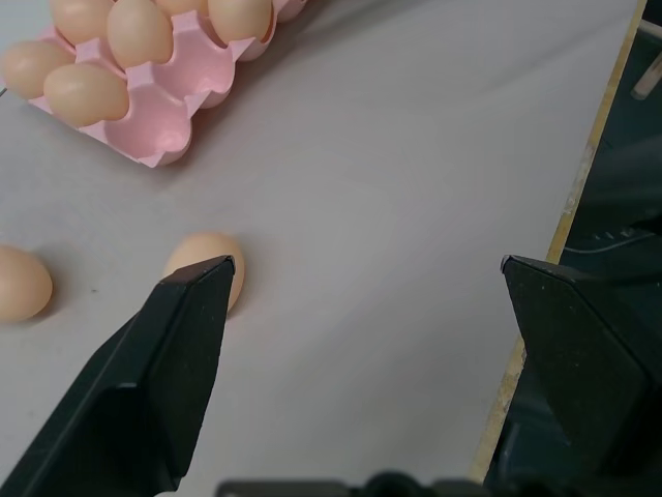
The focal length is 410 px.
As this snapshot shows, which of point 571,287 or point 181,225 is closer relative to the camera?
point 571,287

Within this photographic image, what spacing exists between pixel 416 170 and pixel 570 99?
11.0 cm

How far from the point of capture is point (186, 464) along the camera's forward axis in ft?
0.235

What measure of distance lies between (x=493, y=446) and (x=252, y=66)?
266 millimetres

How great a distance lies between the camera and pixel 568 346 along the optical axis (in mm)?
77

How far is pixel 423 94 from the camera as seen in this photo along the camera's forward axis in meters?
0.256

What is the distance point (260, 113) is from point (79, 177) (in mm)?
120

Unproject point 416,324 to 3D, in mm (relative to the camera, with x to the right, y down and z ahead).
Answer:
(41, 36, 198)

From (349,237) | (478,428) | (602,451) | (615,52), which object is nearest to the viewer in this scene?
(602,451)

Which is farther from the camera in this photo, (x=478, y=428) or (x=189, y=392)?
(x=478, y=428)

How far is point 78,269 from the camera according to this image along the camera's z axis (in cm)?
22.5

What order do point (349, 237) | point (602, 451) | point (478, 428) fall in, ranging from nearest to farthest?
1. point (602, 451)
2. point (478, 428)
3. point (349, 237)

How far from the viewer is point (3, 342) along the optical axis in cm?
21.1

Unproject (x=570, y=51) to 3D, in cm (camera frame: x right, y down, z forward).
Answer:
(15.7, -13.0, 26.3)

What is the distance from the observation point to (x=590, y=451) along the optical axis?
70 millimetres

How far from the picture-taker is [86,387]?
0.060 metres

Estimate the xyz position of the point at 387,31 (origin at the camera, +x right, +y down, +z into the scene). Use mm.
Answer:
(39, -152, 280)

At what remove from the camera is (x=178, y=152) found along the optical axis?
23.5 cm

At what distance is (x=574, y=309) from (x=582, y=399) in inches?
0.63

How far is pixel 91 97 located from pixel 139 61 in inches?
1.47

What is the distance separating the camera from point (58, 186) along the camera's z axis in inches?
9.86

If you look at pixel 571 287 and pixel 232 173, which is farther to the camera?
pixel 232 173

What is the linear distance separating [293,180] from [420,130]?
8.2 cm
